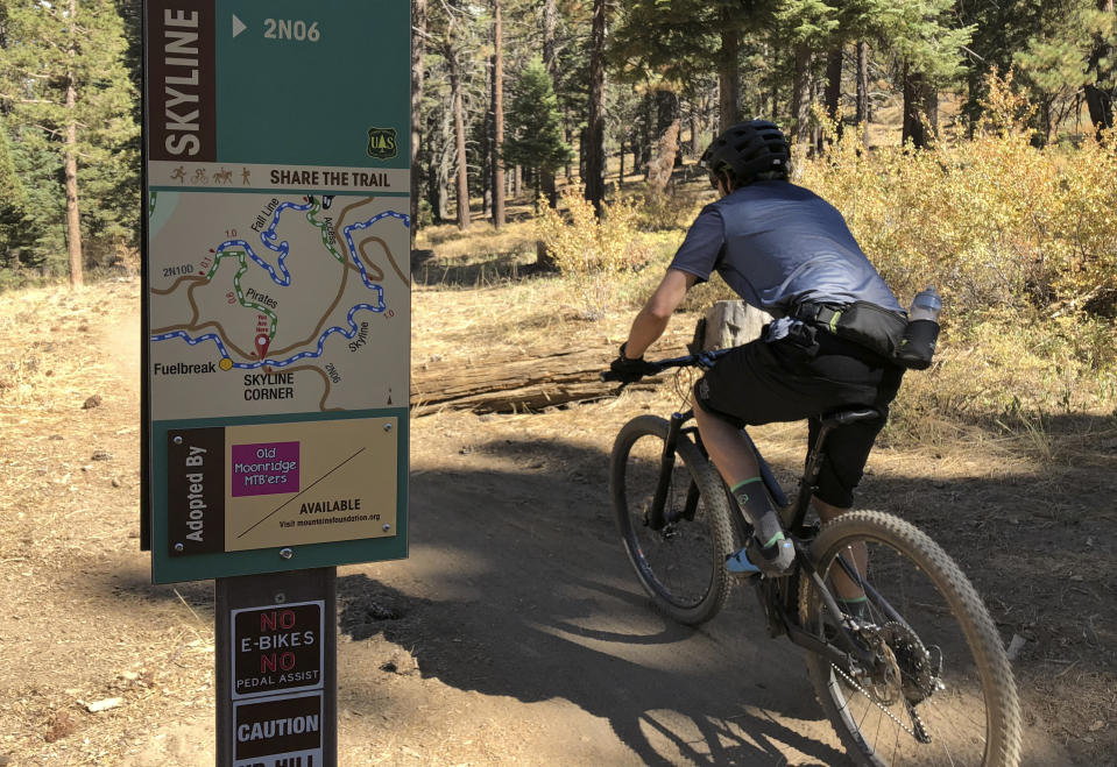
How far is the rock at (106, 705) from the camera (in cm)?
356.8
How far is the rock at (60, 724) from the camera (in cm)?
341.4
